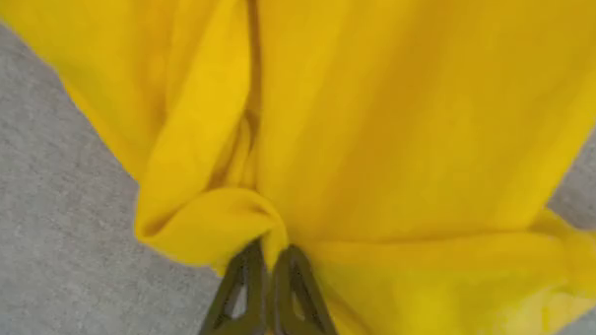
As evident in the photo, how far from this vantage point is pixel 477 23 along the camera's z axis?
9.8 cm

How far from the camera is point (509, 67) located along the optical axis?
0.327 ft

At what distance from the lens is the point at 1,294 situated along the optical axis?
11.6 cm

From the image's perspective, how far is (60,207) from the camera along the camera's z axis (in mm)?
113

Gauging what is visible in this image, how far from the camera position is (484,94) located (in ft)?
0.329

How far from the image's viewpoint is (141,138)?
0.333 ft

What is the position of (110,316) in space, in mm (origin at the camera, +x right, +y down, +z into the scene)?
(-45, 36, 110)

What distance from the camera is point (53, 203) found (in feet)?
0.370

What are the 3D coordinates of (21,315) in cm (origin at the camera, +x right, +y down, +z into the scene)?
(-7.1, 3.8, 11.5)

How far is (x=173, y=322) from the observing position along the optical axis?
0.352 ft

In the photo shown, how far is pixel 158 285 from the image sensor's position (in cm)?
10.7

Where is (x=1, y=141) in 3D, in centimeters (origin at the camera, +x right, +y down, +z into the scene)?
(-7.2, -0.7, 11.3)
